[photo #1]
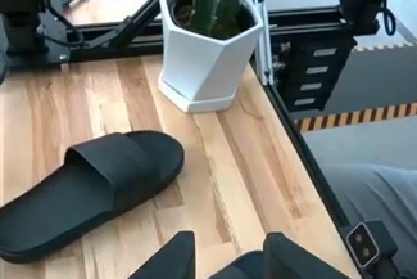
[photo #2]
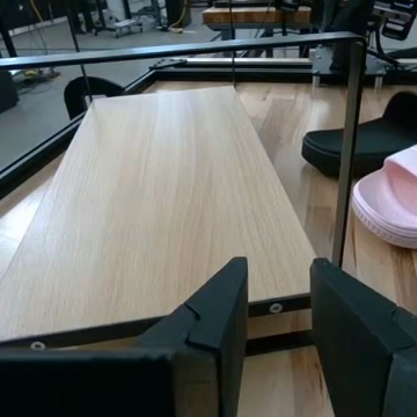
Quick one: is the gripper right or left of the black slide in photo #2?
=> left
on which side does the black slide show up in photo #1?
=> left
